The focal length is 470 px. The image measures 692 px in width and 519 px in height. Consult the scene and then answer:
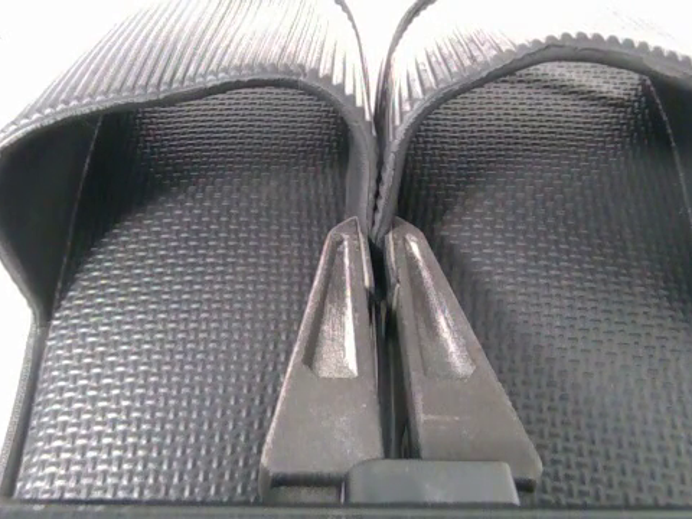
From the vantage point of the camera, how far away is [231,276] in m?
0.13

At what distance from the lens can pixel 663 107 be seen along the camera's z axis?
0.468ft

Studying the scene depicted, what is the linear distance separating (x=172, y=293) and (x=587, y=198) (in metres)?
0.12

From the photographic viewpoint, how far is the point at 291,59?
10.6cm

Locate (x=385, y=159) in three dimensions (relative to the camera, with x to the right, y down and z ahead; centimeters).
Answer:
(0.9, -2.3, 10.9)

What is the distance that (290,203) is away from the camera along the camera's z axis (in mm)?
136

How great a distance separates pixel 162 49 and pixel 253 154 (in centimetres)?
4.1

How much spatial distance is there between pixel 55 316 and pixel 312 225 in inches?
2.79

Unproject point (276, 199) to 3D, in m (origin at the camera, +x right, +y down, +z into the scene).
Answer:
(-0.020, -0.017, 0.136)

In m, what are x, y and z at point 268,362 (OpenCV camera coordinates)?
(-0.019, 0.025, 0.116)

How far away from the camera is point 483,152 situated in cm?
14.0

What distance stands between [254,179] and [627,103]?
0.386 feet

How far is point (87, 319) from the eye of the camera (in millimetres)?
121

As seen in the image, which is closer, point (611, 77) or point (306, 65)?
point (306, 65)

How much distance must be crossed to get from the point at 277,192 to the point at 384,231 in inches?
1.58

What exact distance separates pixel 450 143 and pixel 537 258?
0.04 meters

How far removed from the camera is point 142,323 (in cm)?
12.1

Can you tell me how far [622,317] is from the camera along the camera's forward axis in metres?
0.12

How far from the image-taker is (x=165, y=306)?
0.403 ft
